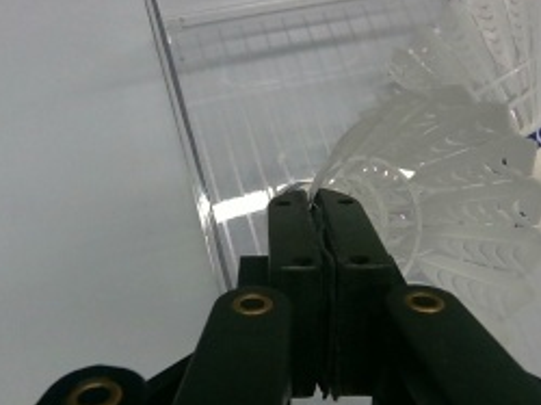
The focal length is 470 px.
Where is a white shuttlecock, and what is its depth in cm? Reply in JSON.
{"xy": [431, 161], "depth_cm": 14.9}
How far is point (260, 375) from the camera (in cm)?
6.3
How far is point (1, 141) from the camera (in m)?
0.20
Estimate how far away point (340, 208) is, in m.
0.12
